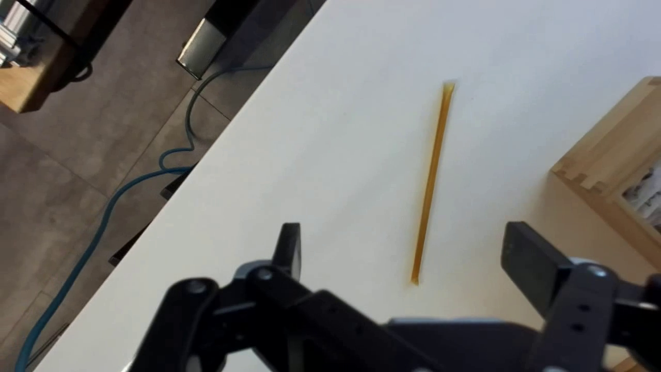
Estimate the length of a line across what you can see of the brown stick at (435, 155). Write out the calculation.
Physical span ≈ 16.6 cm
Edges: (412, 283), (449, 82)
Apparent span = √((449 − 412)² + (283 − 82)²) = 204 px
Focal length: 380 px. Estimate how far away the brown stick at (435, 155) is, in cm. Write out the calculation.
Depth = focal length × physical span ÷ apparent span = 380 × 16.6 ÷ 204 = 30.9 cm
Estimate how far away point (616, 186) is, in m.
0.23
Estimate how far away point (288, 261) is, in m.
0.13
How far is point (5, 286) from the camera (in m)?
1.36
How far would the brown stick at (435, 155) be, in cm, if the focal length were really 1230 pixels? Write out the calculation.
Depth = focal length × physical span ÷ apparent span = 1230 × 16.6 ÷ 204 = 100.1 cm
